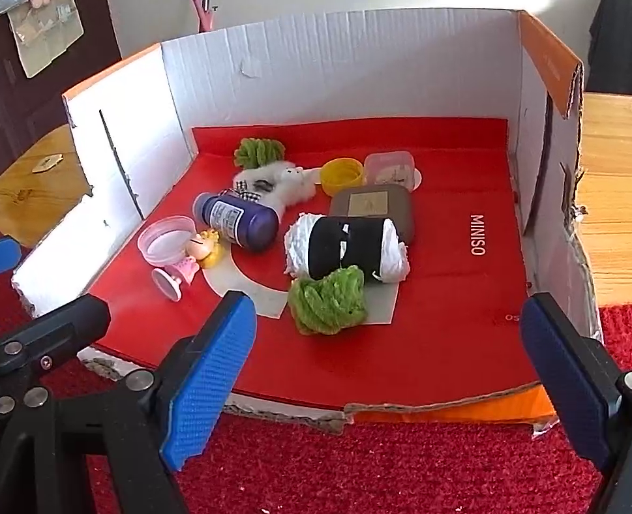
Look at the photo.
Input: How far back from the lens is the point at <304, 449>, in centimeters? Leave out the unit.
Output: 15.1
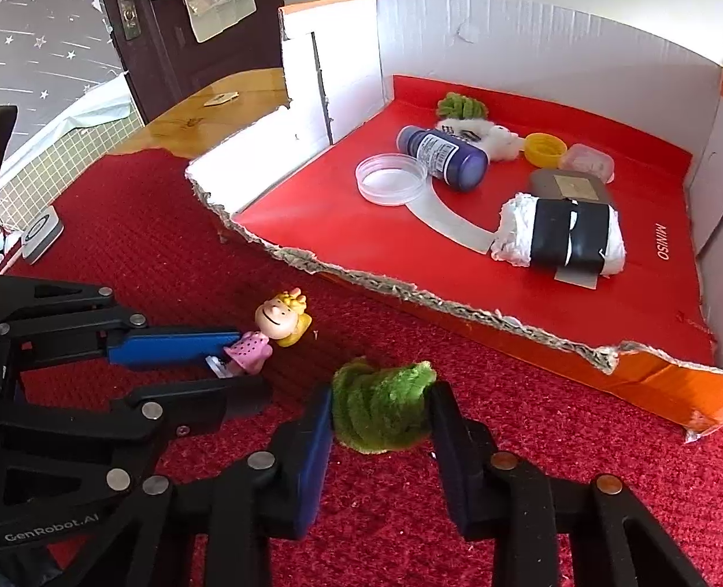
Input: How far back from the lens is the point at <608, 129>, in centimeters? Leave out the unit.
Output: 19.5
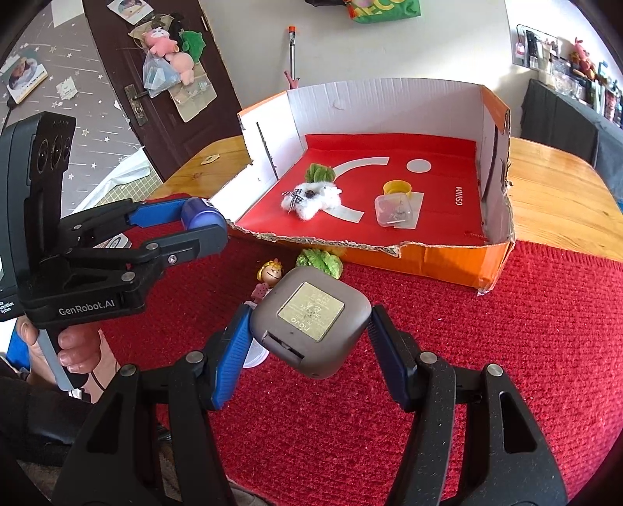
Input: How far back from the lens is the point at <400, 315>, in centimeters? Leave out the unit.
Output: 15.8
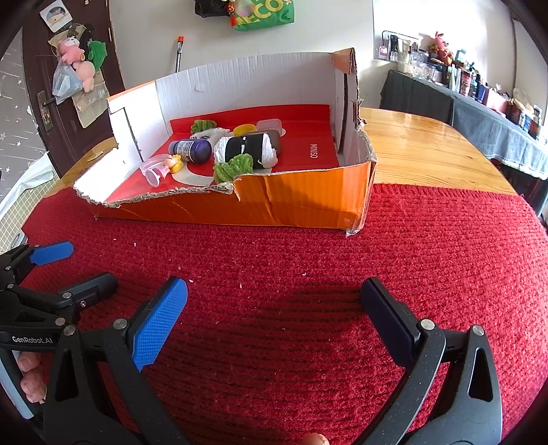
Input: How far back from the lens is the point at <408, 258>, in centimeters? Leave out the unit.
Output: 11.6
